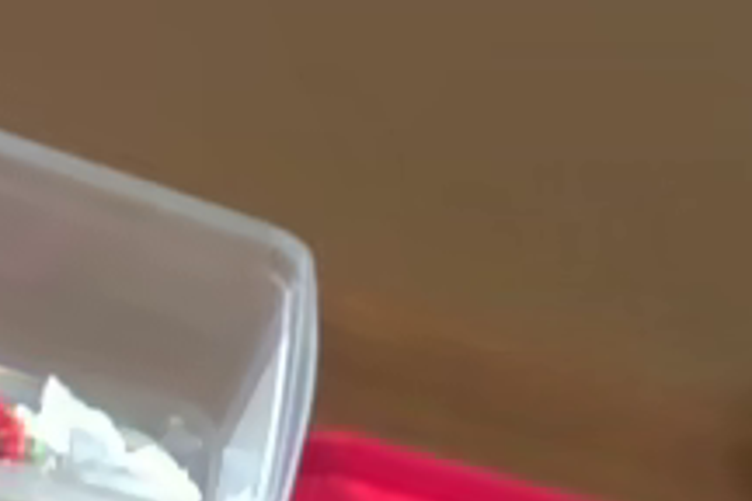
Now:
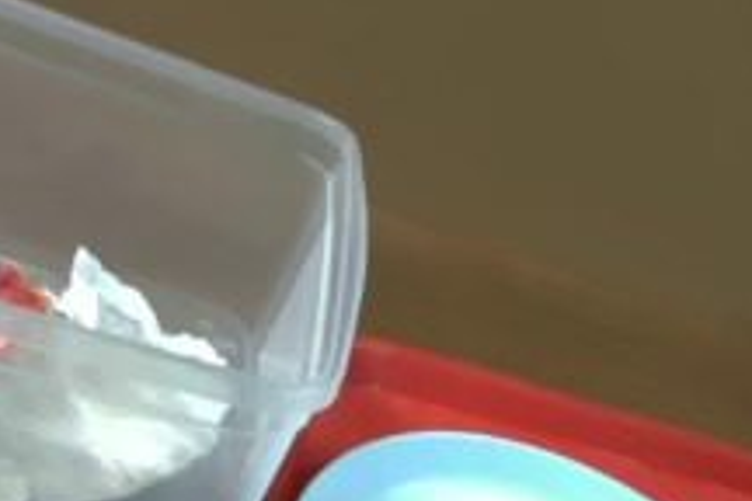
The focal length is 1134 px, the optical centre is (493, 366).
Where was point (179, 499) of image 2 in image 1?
out of view
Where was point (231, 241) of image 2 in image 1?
[197, 346]
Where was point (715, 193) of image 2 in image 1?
[667, 273]
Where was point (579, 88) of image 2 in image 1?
[535, 178]
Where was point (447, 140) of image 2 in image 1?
[410, 228]
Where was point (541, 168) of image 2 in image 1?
[500, 252]
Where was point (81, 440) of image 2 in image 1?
out of view
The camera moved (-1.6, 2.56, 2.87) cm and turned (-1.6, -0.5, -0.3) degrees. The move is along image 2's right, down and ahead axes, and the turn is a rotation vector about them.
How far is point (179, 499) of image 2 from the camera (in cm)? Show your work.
In image 1: out of view, so can't triangulate
Depth by eye ≈ 33.1 cm
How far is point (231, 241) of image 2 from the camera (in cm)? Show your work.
In image 1: (197, 346)
Lens distortion: small
Corrected for the turn = (197, 346) rotated by (1.6, 0.5, 0.3) degrees = (207, 313)
Shift in y = 313 - 241 = 72 px
Pixels from centre = 313 - 366 = -53 px
Depth = (focal length × move down - pixels from centre × move ahead) / shift = (1134 × 2.56 - (-53) × 2.87) / 72 = (2903.04 - (-152.11)) / 72 = 3055.15 / 72 = 42.4 cm
